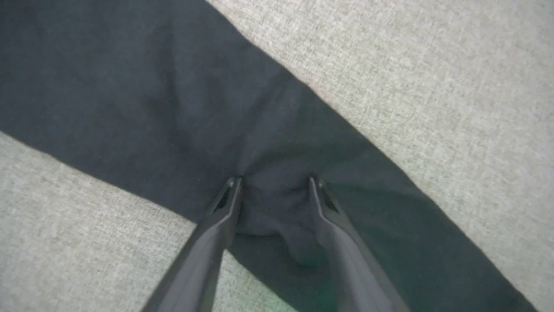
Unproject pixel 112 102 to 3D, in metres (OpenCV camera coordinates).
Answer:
(-0.068, -0.023, 0.088)

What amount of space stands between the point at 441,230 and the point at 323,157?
0.219 feet

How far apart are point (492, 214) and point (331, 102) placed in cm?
10.2

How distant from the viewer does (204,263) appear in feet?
0.218

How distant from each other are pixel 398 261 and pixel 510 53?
0.136 metres

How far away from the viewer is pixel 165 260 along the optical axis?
0.094 metres

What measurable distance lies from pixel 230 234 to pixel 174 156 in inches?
1.64

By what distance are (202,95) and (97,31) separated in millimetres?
51

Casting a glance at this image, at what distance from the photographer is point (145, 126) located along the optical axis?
90 millimetres

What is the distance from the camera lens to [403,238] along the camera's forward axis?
99 mm

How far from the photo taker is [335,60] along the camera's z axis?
0.328ft

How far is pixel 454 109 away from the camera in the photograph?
0.348 feet

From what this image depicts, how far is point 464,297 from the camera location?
10.0 centimetres

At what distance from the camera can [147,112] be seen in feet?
0.296

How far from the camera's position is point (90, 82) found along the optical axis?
0.287 ft

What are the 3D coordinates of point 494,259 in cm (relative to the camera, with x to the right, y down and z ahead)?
(11.4, 5.3, 10.4)

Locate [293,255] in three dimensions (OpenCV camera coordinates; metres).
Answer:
(0.008, 0.044, 0.096)

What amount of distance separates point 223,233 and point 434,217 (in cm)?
9.6
